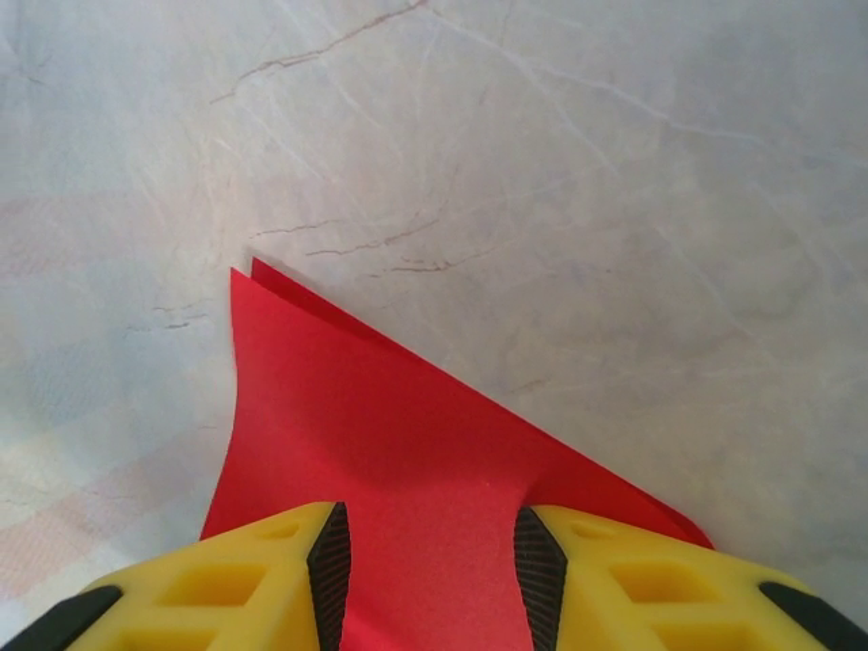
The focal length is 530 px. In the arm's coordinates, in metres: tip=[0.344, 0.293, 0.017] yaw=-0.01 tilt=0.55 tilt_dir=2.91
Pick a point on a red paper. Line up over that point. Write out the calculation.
Red paper: pixel (347, 419)
Spot straight below the gripper: (453, 507)
Error right in the image ≈ -0.023 m
Error up in the image ≈ 0.013 m
Image right, in the arm's axes = (cos(yaw), sin(yaw)) = (cos(-0.01), sin(-0.01)) = (1.000, -0.010)
Image up, in the arm's axes = (-sin(yaw), cos(yaw)) = (0.010, 1.000)
Move = error right × image right + error up × image up = -0.023 × (1.000, -0.010) + 0.013 × (0.010, 1.000) = (-0.023, 0.013) m
New position = tip + move = (0.344, 0.293) + (-0.023, 0.013) = (0.321, 0.306) m
Length of the move = √((-0.023)² + 0.013²) = 0.026 m
Lined up before the move (within 0.02 m)? 0.026 ≥ 0.02, so no
